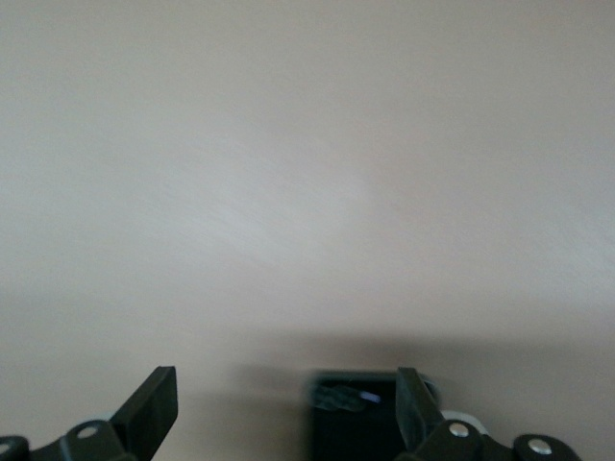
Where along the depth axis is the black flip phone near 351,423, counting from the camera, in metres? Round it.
0.20 m
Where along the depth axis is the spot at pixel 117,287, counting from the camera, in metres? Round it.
0.23 m
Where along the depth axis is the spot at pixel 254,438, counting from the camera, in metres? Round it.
0.21 m
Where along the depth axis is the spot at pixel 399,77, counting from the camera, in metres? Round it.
0.23 m
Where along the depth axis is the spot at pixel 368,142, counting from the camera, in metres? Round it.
0.23 m
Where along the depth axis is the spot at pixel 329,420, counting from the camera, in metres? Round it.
0.20 m
